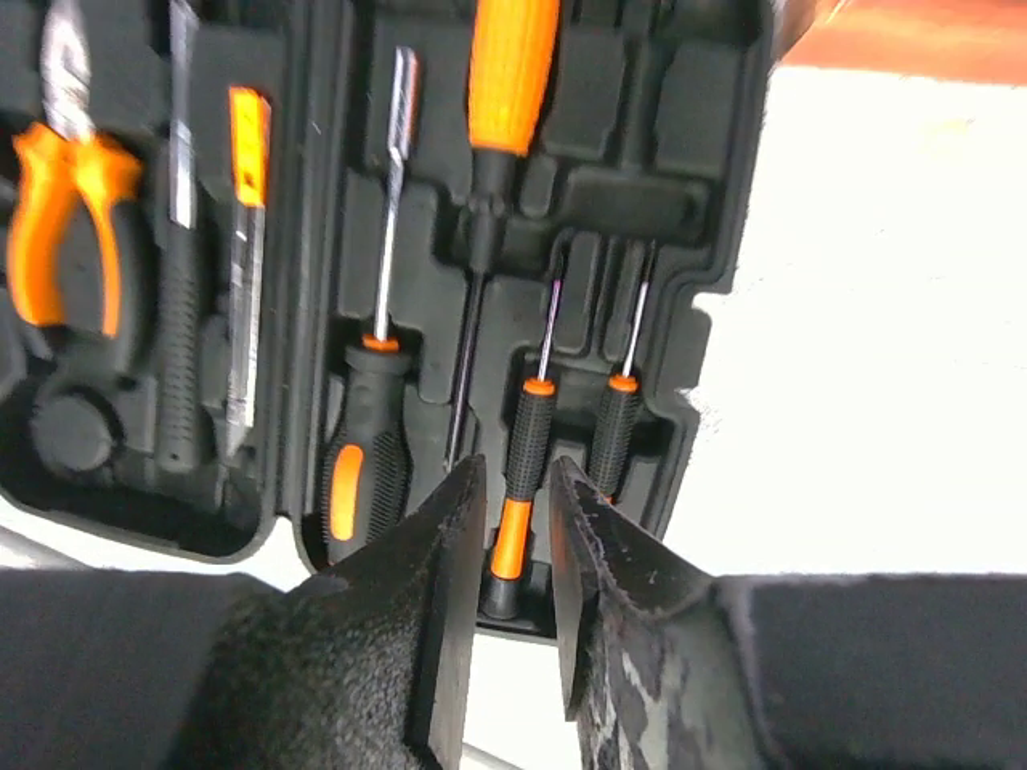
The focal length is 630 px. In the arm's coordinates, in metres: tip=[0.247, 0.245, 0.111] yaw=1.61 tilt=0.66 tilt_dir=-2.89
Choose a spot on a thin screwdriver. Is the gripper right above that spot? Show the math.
Thin screwdriver: at (365, 485)
Going straight down, the gripper lands at: (558, 388)
Error right in the picture ≈ -0.073 m
Error up in the picture ≈ -0.038 m
Picture right, in the arm's axes = (cos(yaw), sin(yaw)) = (cos(1.61), sin(1.61)) = (-0.039, 0.999)
Picture up, in the arm's axes = (-sin(yaw), cos(yaw)) = (-0.999, -0.039)
Move = error right * picture right + error up * picture up = -0.073 * (-0.039, 0.999) + (-0.038) * (-0.999, -0.039) = (0.041, -0.071) m
New position = tip + move = (0.247, 0.245) + (0.041, -0.071) = (0.288, 0.174) m
Distance to move = sqrt(0.041^2 + (-0.071)^2) = 0.082 m
Lined up (within 0.02 m)? 0.082 >= 0.02, so no
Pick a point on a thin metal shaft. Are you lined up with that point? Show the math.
Thin metal shaft: at (408, 68)
Going straight down, the gripper lands at: (558, 388)
Error right in the picture ≈ -0.053 m
Error up in the picture ≈ 0.111 m
Picture right, in the arm's axes = (cos(yaw), sin(yaw)) = (cos(1.61), sin(1.61)) = (-0.039, 0.999)
Picture up, in the arm's axes = (-sin(yaw), cos(yaw)) = (-0.999, -0.039)
Move = error right * picture right + error up * picture up = -0.053 * (-0.039, 0.999) + 0.111 * (-0.999, -0.039) = (-0.109, -0.057) m
New position = tip + move = (0.247, 0.245) + (-0.109, -0.057) = (0.138, 0.188) m
Distance to move = sqrt((-0.109)^2 + (-0.057)^2) = 0.123 m
Lined up (within 0.02 m)? 0.123 >= 0.02, so no
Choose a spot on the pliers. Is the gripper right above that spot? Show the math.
Pliers: at (69, 164)
Going straight down, the gripper lands at: (558, 388)
Error right in the picture ≈ -0.192 m
Error up in the picture ≈ 0.084 m
Picture right, in the arm's axes = (cos(yaw), sin(yaw)) = (cos(1.61), sin(1.61)) = (-0.039, 0.999)
Picture up, in the arm's axes = (-sin(yaw), cos(yaw)) = (-0.999, -0.039)
Move = error right * picture right + error up * picture up = -0.192 * (-0.039, 0.999) + 0.084 * (-0.999, -0.039) = (-0.076, -0.195) m
New position = tip + move = (0.247, 0.245) + (-0.076, -0.195) = (0.171, 0.050) m
Distance to move = sqrt((-0.076)^2 + (-0.195)^2) = 0.209 m
Lined up (within 0.02 m)? 0.209 >= 0.02, so no
